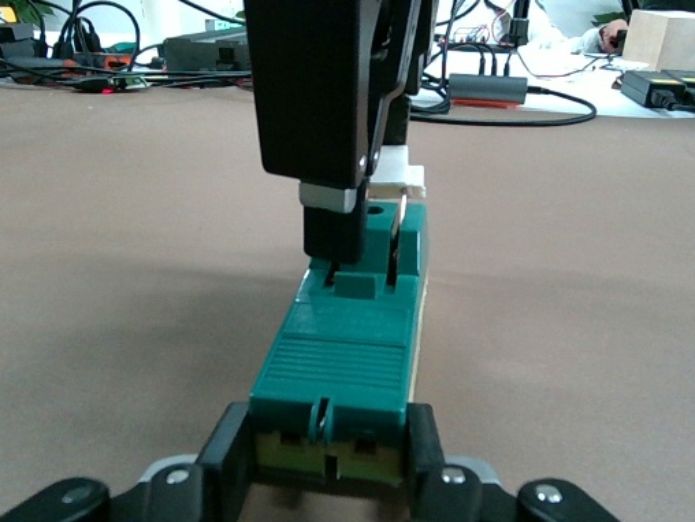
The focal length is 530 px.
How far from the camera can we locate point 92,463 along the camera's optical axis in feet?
0.532

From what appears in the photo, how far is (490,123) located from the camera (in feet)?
1.710

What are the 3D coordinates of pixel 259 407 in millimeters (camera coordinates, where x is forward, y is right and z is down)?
(147, -24, 40)

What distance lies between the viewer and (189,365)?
20.3 cm

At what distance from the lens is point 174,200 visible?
35.0 cm

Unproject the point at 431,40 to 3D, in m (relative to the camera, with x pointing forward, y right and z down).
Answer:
(0.211, 0.034, -0.089)

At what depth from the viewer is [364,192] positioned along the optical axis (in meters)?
0.172

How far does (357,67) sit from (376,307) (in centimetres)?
7.8

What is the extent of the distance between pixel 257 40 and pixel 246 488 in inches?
4.82

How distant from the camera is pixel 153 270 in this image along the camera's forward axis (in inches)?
10.55

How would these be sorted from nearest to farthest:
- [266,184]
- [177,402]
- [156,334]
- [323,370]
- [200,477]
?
[200,477] < [323,370] < [177,402] < [156,334] < [266,184]

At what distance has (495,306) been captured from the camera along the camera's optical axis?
0.772ft

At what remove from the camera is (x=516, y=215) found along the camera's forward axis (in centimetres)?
32.5

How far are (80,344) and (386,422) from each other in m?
0.138

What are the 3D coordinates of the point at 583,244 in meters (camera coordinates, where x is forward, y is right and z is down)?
(0.290, 0.132, -0.009)

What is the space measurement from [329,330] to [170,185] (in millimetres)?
246

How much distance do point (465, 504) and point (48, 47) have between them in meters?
0.984

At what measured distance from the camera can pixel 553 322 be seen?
22.4cm

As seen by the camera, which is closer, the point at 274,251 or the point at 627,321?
the point at 627,321

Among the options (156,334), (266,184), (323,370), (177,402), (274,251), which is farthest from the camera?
(266,184)

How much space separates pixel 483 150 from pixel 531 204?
121 millimetres

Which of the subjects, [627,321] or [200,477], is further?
[627,321]

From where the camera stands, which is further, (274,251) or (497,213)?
(497,213)
